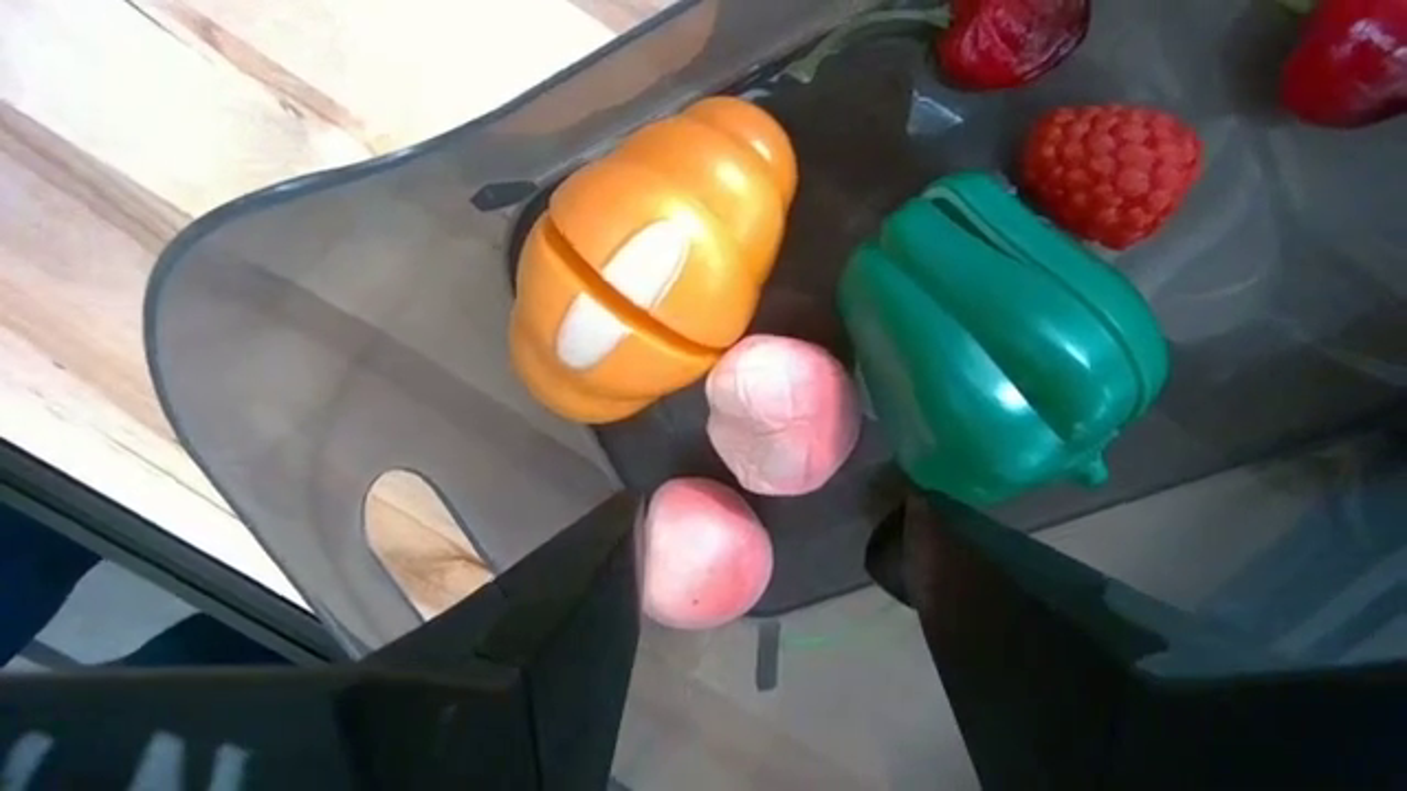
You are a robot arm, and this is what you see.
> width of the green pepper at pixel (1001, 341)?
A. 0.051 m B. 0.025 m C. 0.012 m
A.
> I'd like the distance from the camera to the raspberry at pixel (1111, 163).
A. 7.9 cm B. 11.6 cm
B.
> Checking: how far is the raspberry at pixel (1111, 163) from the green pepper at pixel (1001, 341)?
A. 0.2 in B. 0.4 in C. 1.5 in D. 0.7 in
C.
